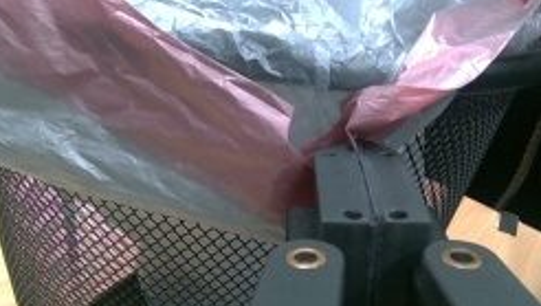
Less than 0.28m from the camera: is that where the spot at pixel (172, 172) is? Yes or no?

Yes.

How far does the spot at pixel (434, 293) lie from the point of view of this shot? Tell me briefly.

That's 0.066m.

how far the spot at pixel (45, 122) from the spot at pixel (172, 172)
Tell me briefly.

They're about 0.031m apart.

